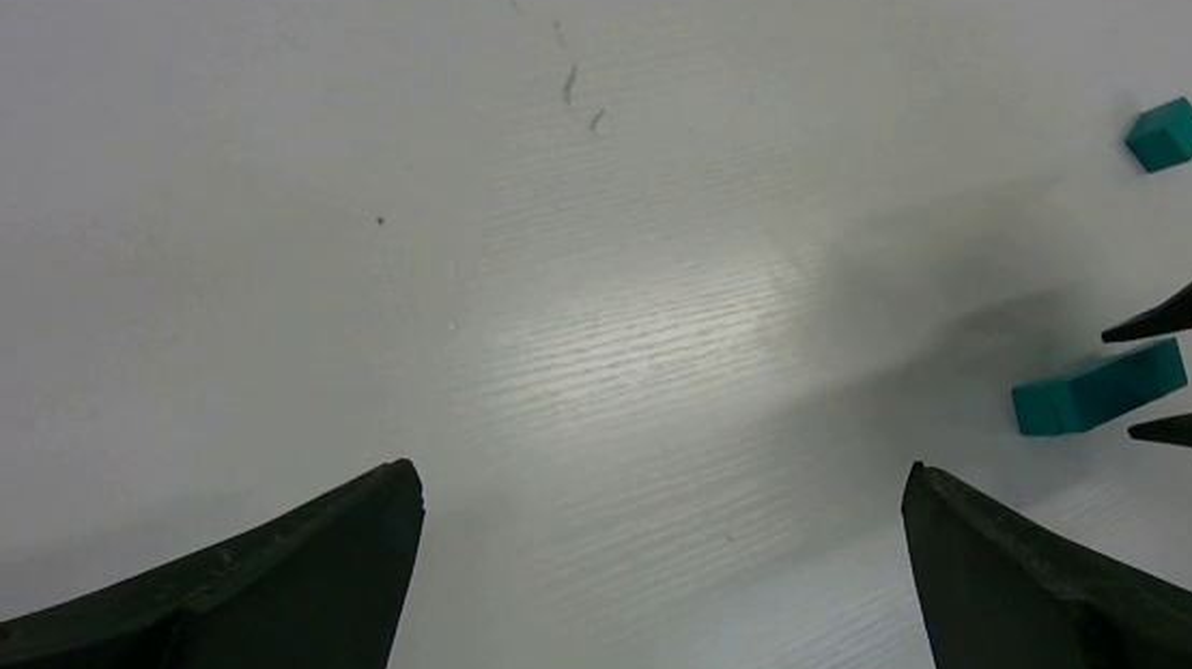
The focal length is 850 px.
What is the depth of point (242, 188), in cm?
29.2
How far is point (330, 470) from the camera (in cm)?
29.7
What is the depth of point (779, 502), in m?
0.36
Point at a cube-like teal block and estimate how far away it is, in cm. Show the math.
Location: (1165, 138)
Opposite edges: (1149, 112), (1186, 160)
Apparent size = sqrt((1186 - 1149)^2 + (160 - 112)^2) = 61 px
Actual size: about 3.2 cm
Distance = focal length * actual size / apparent size = 850 * 3.2 / 61 = 44.6 cm
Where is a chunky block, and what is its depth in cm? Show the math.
Location: (1068, 403)
Opposite edges: (1019, 419), (1182, 365)
Apparent size = sqrt((1182 - 1019)^2 + (419 - 365)^2) = 172 px
Actual size: about 8.6 cm
Distance = focal length * actual size / apparent size = 850 * 8.6 / 172 = 42.5 cm
